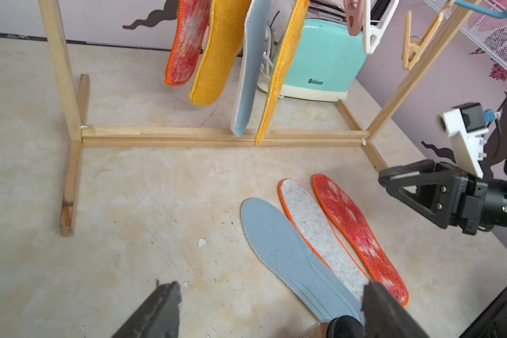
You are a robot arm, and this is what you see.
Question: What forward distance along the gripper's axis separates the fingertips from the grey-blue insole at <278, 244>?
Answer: 257 mm

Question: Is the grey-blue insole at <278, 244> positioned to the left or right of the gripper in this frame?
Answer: right

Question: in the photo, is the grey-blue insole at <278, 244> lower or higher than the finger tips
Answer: higher

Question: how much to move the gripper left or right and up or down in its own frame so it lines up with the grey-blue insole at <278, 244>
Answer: 19 mm right and 241 mm down

